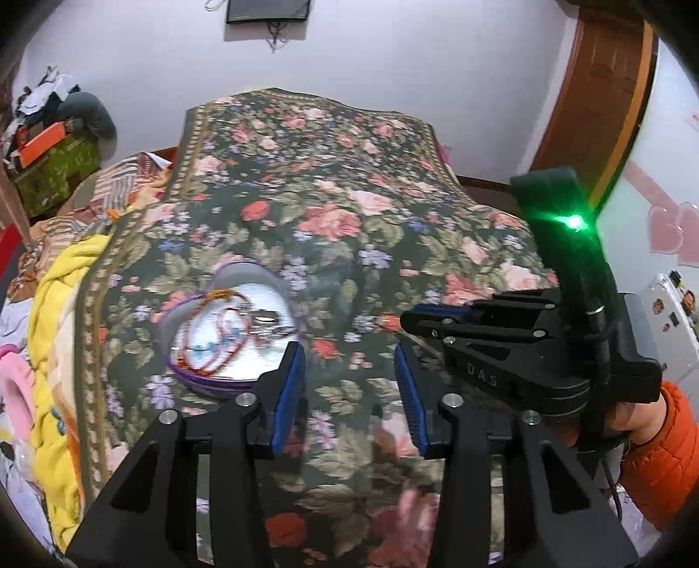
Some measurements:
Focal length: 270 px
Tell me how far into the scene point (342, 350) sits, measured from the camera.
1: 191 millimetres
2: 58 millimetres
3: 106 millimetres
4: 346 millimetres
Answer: 1: 191 millimetres
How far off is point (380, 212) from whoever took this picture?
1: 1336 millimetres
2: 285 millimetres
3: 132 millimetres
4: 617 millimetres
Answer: 2: 285 millimetres
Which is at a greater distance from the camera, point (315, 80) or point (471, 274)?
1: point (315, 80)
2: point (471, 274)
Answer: 1: point (315, 80)
